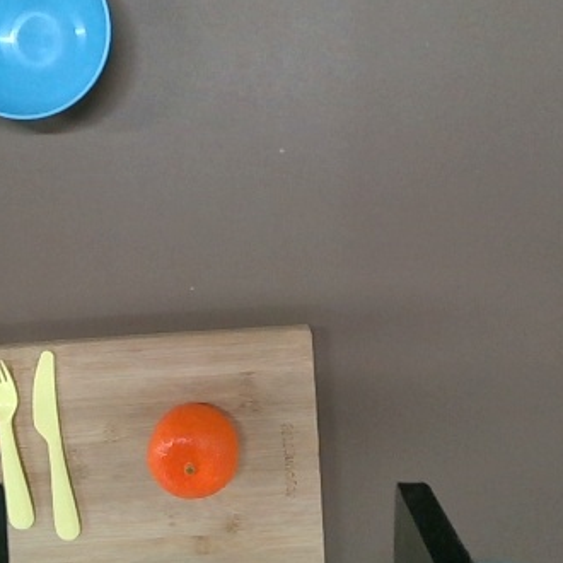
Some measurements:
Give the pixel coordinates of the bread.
I can't find the bread in this picture.
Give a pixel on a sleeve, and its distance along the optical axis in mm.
I can't see the sleeve here.
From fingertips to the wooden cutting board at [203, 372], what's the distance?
407 millimeters
